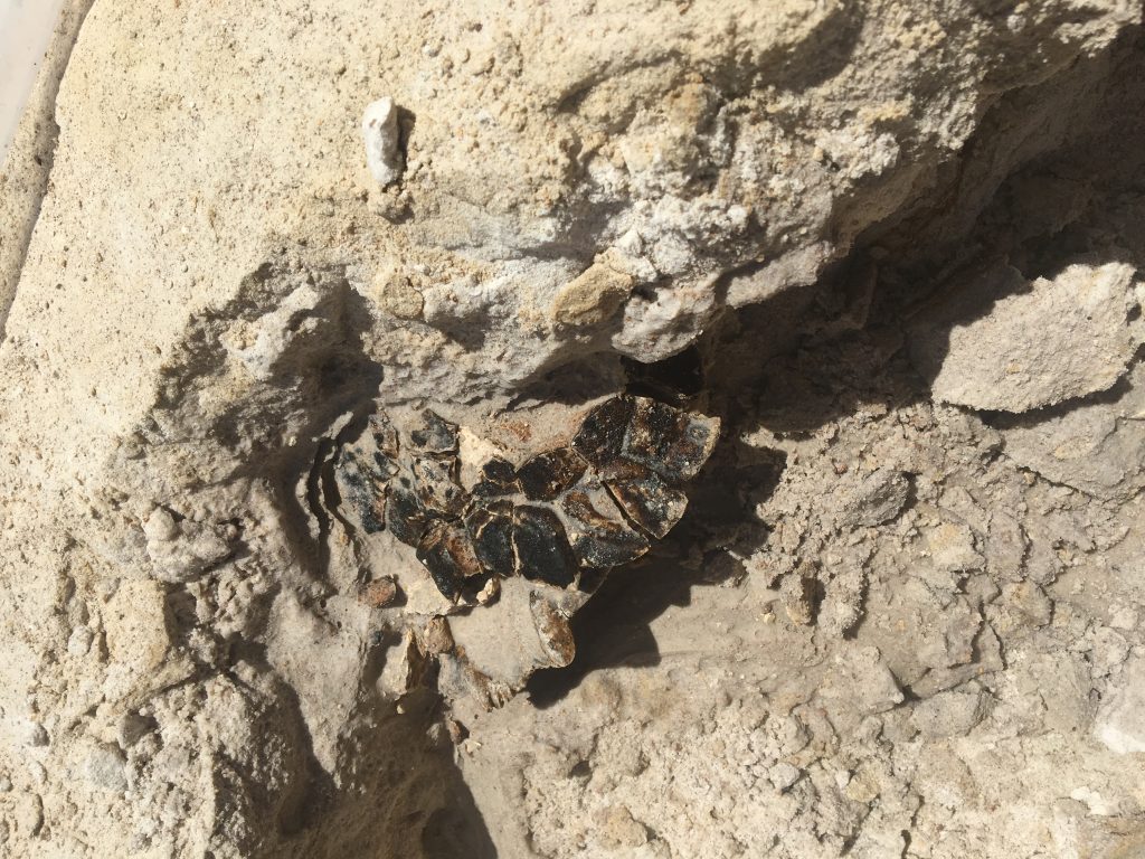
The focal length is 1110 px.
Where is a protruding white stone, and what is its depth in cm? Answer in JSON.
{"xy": [381, 140], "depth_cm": 21.8}
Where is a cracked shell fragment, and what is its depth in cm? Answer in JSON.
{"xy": [669, 440], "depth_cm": 27.3}
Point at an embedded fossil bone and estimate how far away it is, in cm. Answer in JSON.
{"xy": [530, 497], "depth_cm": 28.2}
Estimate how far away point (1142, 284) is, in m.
0.262
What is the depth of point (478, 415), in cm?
28.4
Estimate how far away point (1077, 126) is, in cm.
27.0
